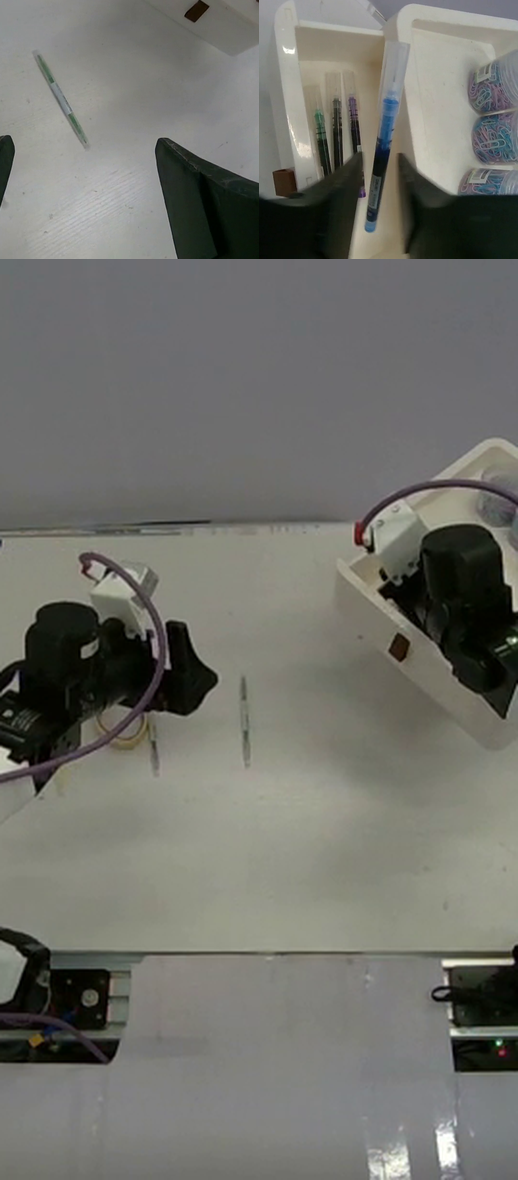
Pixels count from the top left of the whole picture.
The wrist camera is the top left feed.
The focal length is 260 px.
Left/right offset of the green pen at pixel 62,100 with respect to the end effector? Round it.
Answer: left by 0.04 m
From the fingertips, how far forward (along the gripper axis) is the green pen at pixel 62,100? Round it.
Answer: 0.16 m
